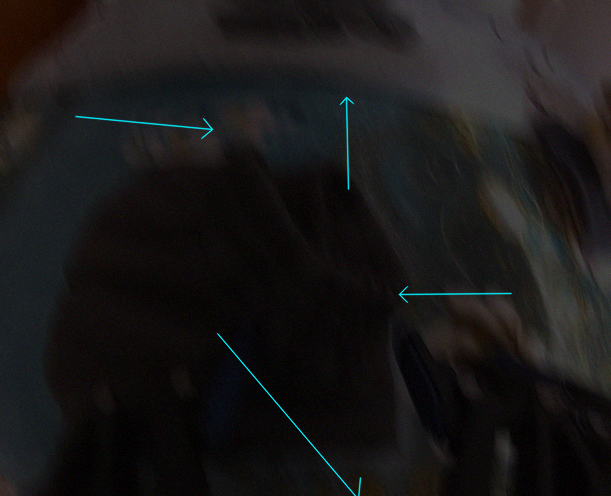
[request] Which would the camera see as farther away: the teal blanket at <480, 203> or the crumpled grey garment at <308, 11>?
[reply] The crumpled grey garment.
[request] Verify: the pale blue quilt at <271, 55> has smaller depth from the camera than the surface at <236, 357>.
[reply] No.
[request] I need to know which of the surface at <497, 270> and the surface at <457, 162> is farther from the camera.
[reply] The surface at <457, 162>.
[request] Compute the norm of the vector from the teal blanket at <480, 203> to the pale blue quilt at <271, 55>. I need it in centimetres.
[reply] 34 centimetres.
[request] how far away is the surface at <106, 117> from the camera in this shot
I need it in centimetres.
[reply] 33 centimetres.
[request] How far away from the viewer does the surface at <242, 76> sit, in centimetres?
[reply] 37 centimetres.
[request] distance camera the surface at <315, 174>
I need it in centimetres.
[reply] 14 centimetres.
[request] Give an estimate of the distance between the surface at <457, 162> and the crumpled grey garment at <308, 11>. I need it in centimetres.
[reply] 33 centimetres.
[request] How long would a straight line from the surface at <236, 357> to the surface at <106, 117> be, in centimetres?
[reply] 45 centimetres.
